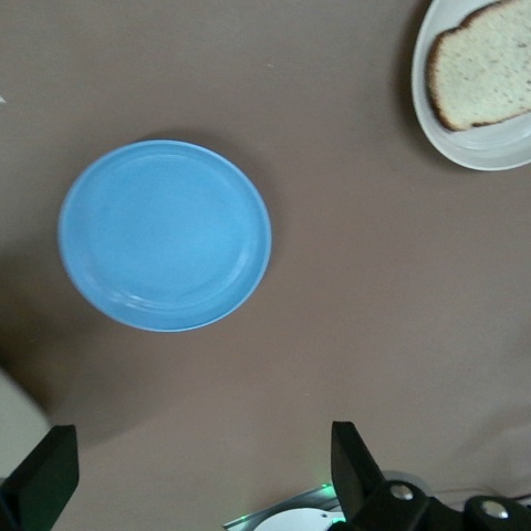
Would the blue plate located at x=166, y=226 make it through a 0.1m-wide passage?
Nope.

